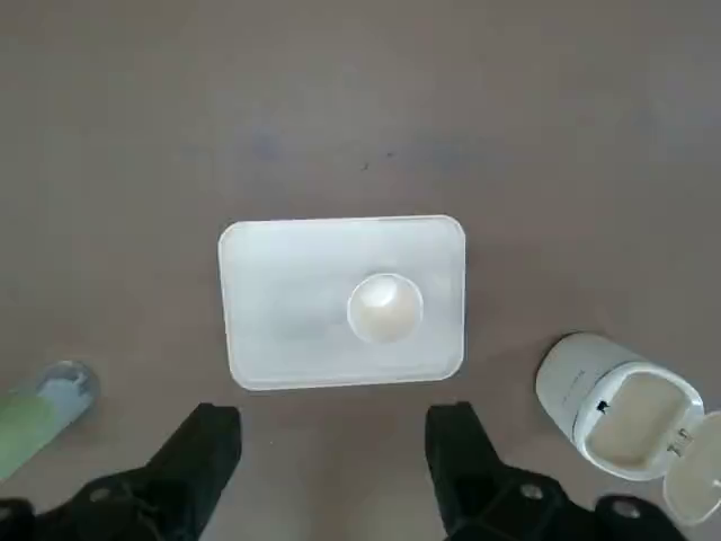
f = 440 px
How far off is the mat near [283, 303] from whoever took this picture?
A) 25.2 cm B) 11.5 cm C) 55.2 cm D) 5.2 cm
C

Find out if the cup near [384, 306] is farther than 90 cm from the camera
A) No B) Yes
A

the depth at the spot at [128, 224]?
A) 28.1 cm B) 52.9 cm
B

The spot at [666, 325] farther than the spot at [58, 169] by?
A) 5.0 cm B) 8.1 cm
B

